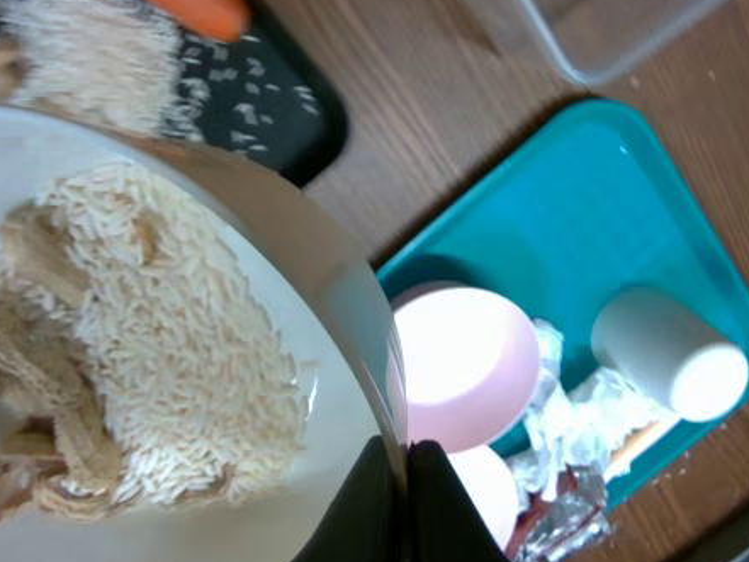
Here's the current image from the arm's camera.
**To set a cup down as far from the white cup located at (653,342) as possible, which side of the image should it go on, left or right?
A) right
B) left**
B

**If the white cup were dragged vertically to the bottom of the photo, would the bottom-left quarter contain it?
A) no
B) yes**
A

